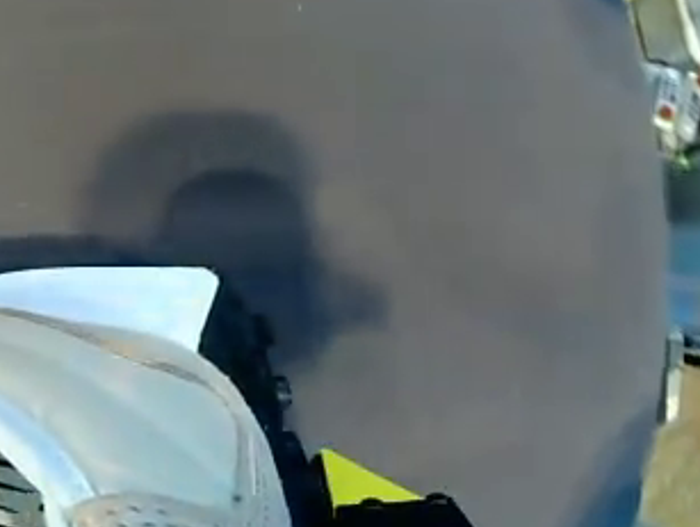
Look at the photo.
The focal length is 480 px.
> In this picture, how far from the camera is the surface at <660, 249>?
275 mm
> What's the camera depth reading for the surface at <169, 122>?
199 mm
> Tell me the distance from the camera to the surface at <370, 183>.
223 mm
